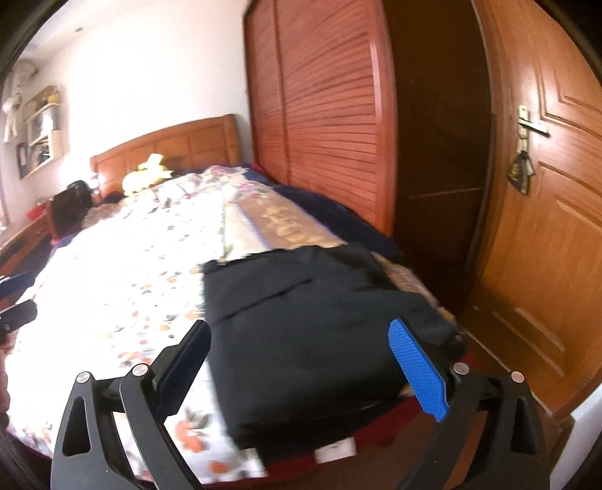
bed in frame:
yes
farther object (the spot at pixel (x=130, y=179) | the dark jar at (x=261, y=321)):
no dark jar visible
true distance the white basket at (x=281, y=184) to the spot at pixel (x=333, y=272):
not in view
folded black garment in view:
yes
